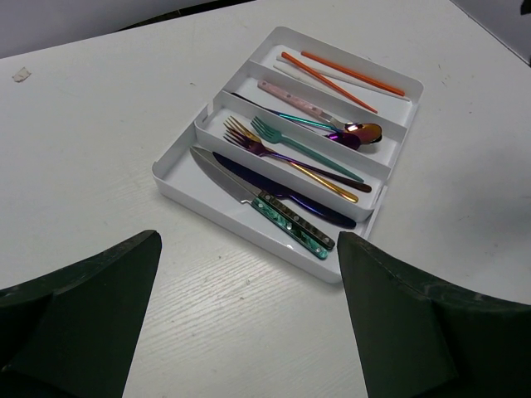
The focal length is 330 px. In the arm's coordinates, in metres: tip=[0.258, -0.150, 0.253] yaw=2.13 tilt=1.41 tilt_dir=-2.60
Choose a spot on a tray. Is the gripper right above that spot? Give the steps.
Tray: at (249, 217)
Where the gripper would land: (235, 326)
Gap right in the image ≈ 0.013 m
Gap up in the image ≈ 0.131 m
Image right, in the arm's axes = (cos(yaw), sin(yaw)) = (cos(2.13), sin(2.13)) = (-0.531, 0.848)
Image up, in the arm's axes = (-sin(yaw), cos(yaw)) = (-0.848, -0.531)
Move = gap right × image right + gap up × image up = 0.013 × (-0.531, 0.848) + 0.131 × (-0.848, -0.531) = (-0.118, -0.059) m
Target = tip + move = (0.258, -0.150) + (-0.118, -0.059) = (0.140, -0.209) m
Length of the move = √((-0.118)² + (-0.059)²) = 0.132 m
Lined up (within 0.02 m)? 0.132 ≥ 0.02, so no
